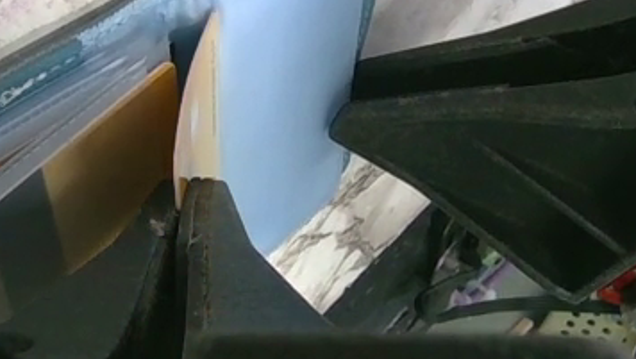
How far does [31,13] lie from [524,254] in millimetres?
150

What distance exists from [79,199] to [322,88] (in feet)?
0.303

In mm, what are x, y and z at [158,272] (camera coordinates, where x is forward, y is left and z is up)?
(97, 20, -12)

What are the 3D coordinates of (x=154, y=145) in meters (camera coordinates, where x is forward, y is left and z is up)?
(0.150, 0.032, 0.007)

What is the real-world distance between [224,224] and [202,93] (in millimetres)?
51

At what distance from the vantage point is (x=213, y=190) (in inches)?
5.30

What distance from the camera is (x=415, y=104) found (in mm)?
205

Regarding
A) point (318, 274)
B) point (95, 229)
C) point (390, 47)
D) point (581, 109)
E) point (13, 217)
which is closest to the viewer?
point (13, 217)

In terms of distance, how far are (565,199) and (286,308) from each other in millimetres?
141

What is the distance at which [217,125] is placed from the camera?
0.176m

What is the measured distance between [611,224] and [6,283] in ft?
0.497

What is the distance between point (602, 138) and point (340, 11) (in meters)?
0.072

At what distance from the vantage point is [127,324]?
7.9 centimetres

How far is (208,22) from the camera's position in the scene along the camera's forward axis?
15.5cm

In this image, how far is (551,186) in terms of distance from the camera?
21.0 centimetres

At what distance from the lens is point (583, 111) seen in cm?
18.6

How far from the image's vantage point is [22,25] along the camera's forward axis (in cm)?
12.3

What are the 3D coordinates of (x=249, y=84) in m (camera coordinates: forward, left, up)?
(0.182, 0.017, 0.023)

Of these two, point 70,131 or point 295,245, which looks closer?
point 70,131

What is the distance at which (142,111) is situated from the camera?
0.142 m

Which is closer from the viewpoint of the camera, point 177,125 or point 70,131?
point 70,131

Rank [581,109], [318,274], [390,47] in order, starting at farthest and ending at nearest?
[318,274] → [390,47] → [581,109]

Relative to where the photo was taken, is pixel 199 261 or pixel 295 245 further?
pixel 295 245
